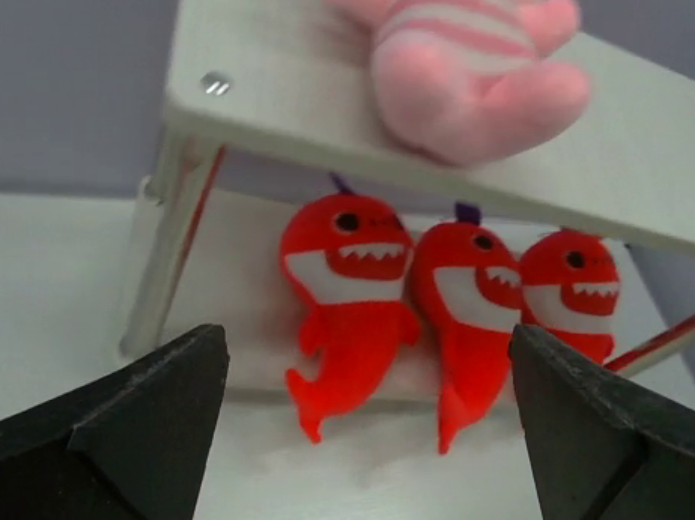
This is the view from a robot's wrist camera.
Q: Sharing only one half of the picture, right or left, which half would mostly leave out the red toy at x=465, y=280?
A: Left.
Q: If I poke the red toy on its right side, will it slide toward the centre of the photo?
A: Yes.
